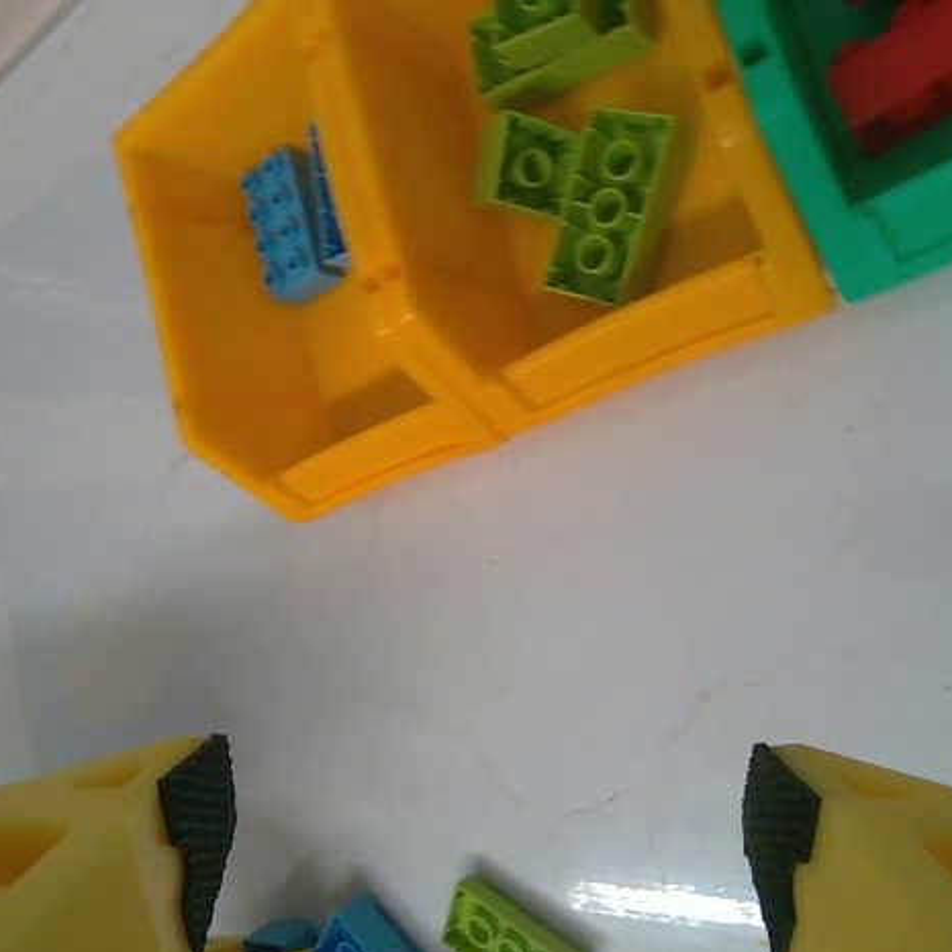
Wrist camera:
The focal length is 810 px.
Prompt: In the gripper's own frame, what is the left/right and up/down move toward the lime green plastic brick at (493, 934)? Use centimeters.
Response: 0.4cm right, 24.7cm down

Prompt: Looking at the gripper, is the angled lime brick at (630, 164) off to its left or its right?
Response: right

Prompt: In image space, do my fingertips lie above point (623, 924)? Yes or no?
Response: yes

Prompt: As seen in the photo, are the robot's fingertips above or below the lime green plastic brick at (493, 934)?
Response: above

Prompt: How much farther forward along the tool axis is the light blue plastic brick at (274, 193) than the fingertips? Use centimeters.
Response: roughly 31.9cm

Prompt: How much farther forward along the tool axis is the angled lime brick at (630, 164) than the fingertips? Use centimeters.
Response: roughly 23.1cm

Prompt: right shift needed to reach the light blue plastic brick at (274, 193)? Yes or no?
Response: no

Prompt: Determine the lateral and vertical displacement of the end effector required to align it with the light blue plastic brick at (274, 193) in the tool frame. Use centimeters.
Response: 9.8cm left, 2.9cm up

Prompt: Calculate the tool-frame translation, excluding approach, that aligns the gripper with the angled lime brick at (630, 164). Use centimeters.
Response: 4.9cm right, 4.8cm up

